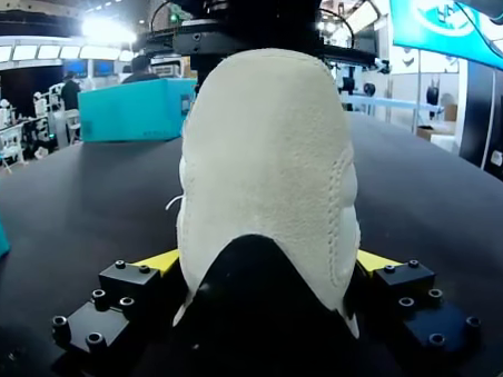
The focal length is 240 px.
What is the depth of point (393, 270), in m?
0.07
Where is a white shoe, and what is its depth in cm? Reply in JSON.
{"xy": [266, 167], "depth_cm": 7.2}
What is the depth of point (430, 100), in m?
2.69
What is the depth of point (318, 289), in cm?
6.7
